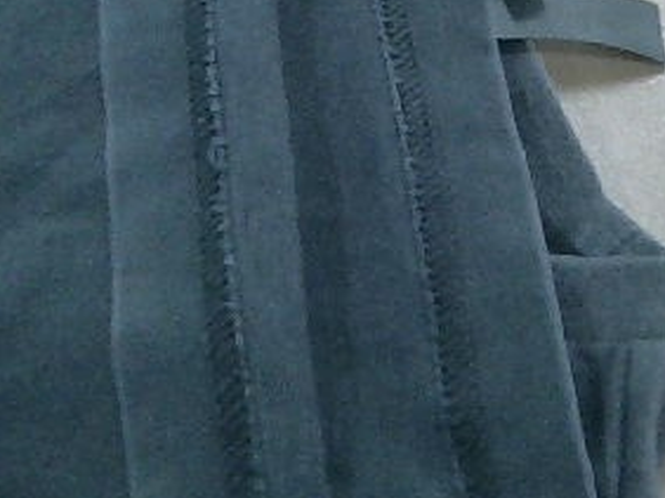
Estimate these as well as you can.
Query: Depth reading at the spot at (126, 83)?
[A] 0.074 meters [B] 0.123 meters [C] 0.206 meters
Result: [C]
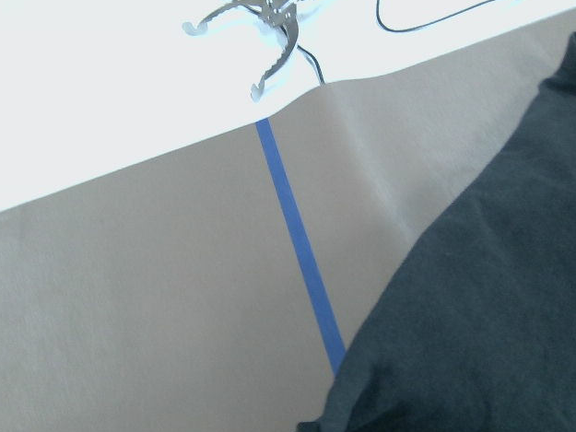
Query: Depth reading at the spot at (373, 183)?
[A] 0.435 meters [B] 0.272 meters
Result: [B]
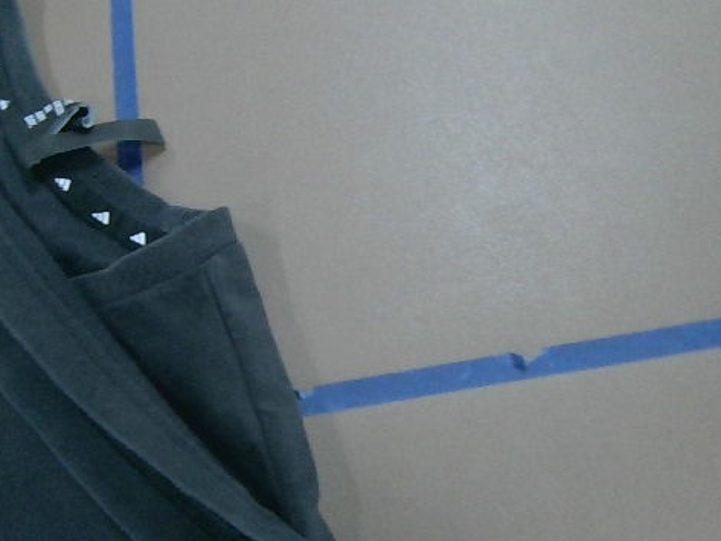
Query: Depth reading at the spot at (604, 480)?
[A] 0.364 meters [B] 0.599 meters [C] 0.221 meters
Result: [C]
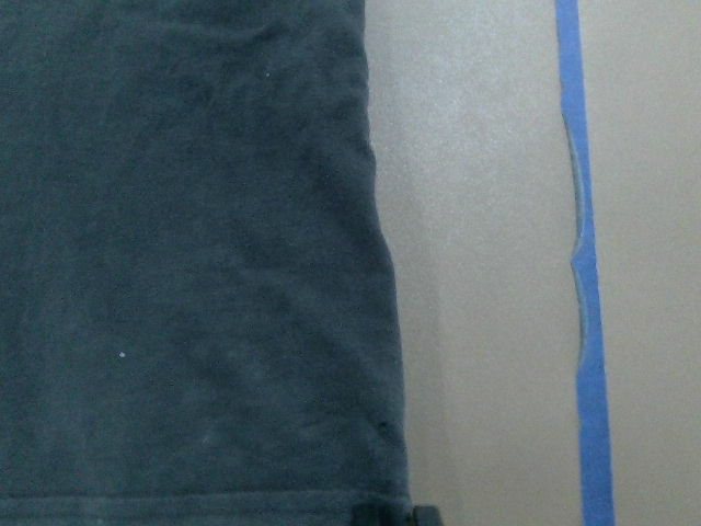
Query: Depth reading at the spot at (490, 333)?
[A] 0.347 meters [B] 0.089 meters [C] 0.176 meters
Result: [C]
